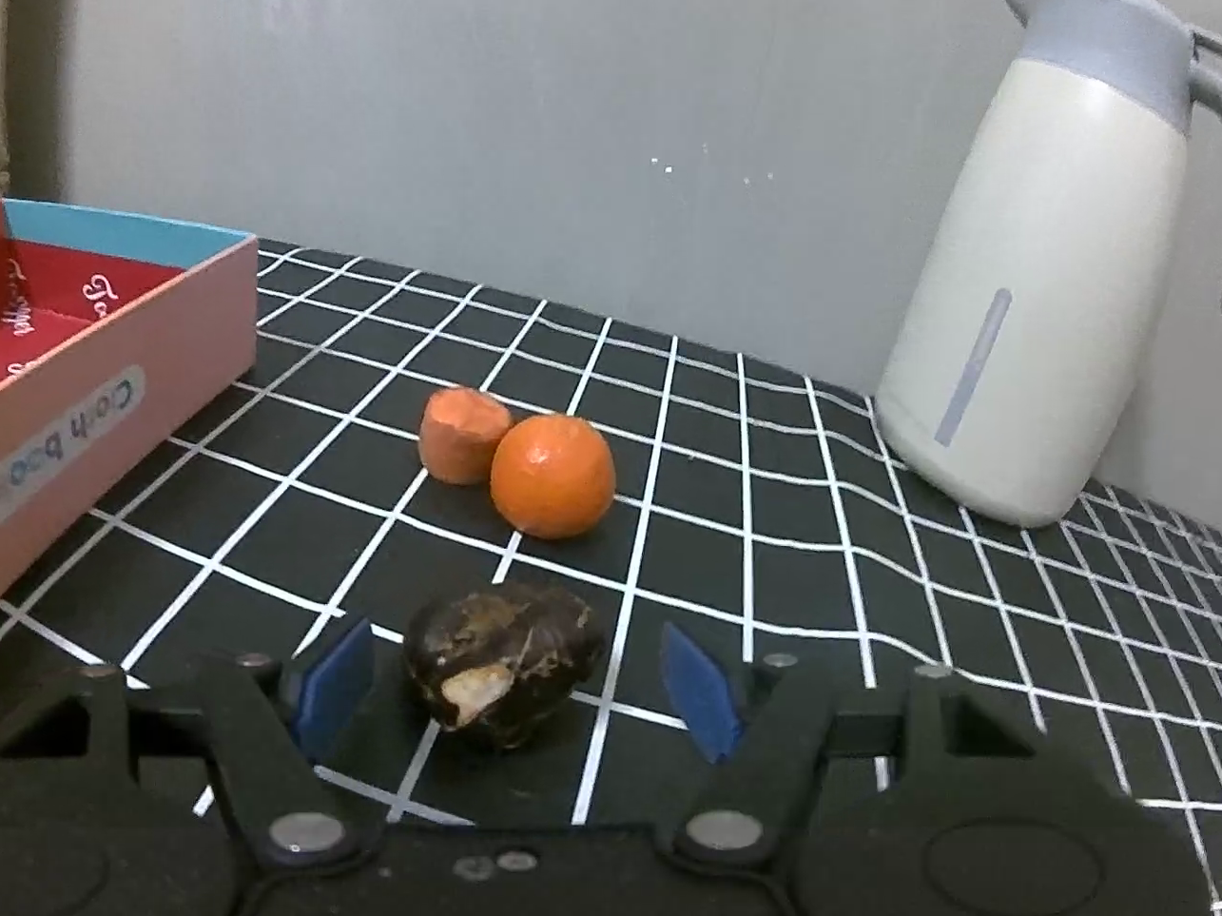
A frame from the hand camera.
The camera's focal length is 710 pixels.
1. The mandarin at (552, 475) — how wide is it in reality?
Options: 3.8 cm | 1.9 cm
3.8 cm
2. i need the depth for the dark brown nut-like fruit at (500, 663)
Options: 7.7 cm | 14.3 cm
14.3 cm
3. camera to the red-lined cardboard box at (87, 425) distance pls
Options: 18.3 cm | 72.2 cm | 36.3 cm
18.3 cm
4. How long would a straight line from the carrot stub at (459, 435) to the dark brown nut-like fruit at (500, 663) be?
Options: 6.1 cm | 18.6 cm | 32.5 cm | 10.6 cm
10.6 cm
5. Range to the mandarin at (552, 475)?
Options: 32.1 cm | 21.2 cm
21.2 cm
